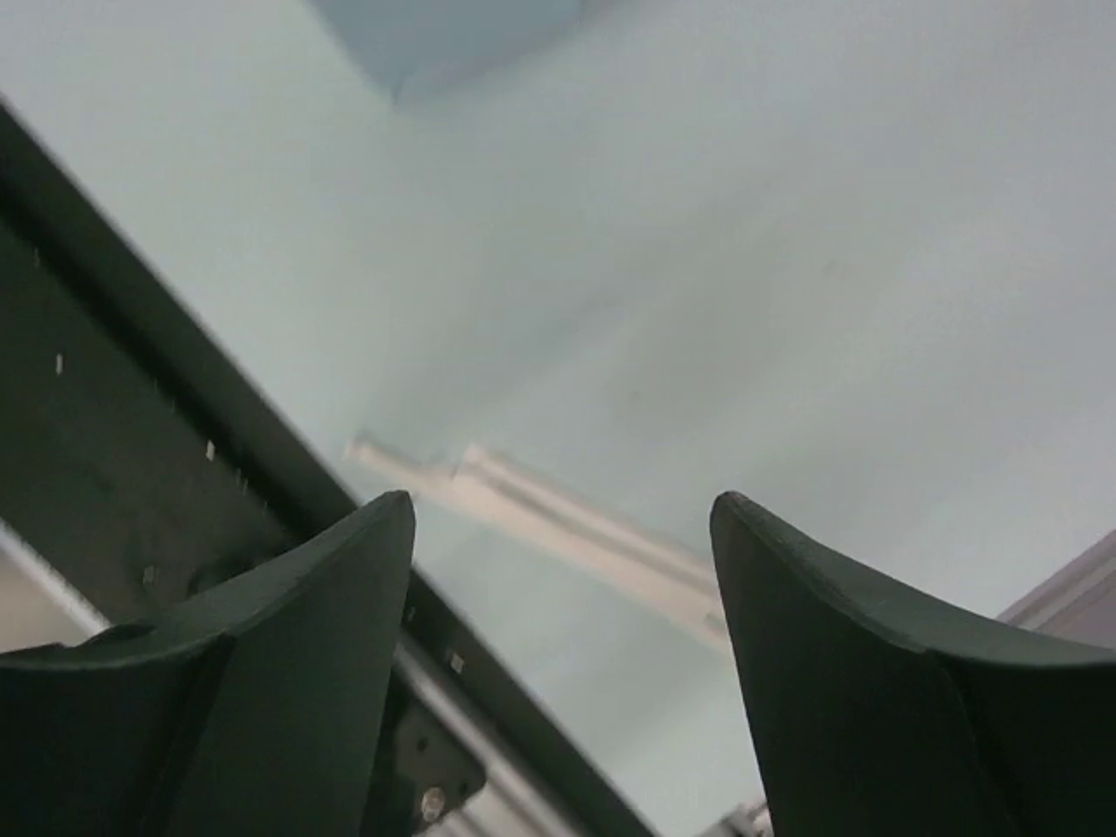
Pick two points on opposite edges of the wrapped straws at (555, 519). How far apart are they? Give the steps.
Physical span ≈ 3.9 cm
Endpoints: (540, 549), (570, 492)
Apparent span = √((570 − 540)² + (549 − 492)²) = 64 px
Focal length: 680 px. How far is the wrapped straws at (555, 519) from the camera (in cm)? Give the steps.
Depth = focal length × physical span ÷ apparent span = 680 × 3.9 ÷ 64 = 41.4 cm
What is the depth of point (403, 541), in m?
0.141
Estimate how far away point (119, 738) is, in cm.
5.4
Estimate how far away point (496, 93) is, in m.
0.363
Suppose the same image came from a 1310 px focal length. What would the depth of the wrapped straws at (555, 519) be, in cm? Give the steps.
Depth = focal length × physical span ÷ apparent span = 1310 × 3.9 ÷ 64 = 79.8 cm
